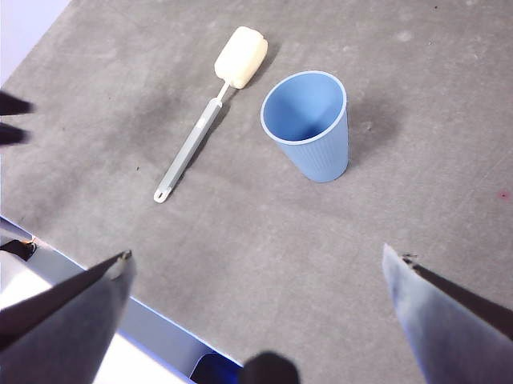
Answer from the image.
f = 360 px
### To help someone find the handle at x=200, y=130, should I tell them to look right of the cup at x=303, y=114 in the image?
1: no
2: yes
1

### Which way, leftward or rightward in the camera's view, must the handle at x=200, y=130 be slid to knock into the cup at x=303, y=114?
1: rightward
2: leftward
1

